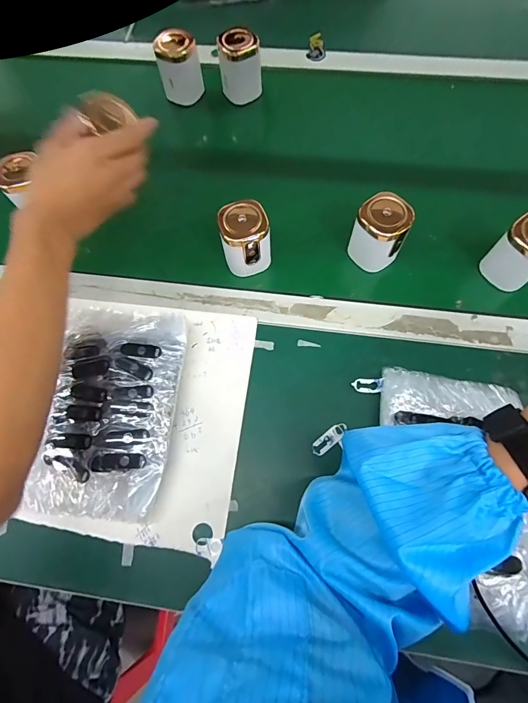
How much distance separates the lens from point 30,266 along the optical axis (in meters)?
0.324

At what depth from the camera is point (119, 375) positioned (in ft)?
1.247

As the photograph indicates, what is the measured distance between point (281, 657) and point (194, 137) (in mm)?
716

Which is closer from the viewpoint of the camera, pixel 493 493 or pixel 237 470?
pixel 493 493

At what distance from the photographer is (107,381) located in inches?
14.86

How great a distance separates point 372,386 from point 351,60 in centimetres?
53.4

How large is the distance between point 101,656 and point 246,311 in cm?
48.1

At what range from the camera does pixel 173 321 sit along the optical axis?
0.413 metres

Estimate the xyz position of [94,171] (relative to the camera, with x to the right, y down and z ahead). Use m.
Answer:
(-0.170, -0.181, 0.376)

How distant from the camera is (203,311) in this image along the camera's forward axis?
447mm

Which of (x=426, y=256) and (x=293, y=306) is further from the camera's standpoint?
(x=426, y=256)

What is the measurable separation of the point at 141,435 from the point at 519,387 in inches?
15.69

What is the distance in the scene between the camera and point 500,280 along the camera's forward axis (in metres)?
0.446

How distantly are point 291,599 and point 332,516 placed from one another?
65mm

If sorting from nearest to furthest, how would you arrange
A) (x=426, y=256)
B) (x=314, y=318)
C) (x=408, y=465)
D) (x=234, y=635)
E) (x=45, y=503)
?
1. (x=234, y=635)
2. (x=408, y=465)
3. (x=45, y=503)
4. (x=314, y=318)
5. (x=426, y=256)

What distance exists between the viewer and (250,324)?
44.2 centimetres

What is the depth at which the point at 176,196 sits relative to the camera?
0.504 metres

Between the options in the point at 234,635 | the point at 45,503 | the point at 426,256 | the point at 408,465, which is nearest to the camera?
the point at 234,635

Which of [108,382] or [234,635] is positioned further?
[108,382]

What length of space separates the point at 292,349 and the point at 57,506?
0.939 ft

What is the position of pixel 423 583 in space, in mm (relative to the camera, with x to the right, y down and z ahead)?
(97, 141, 228)

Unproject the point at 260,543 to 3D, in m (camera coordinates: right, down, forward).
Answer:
(-0.002, 0.139, 0.271)

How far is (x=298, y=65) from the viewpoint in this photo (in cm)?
60.2
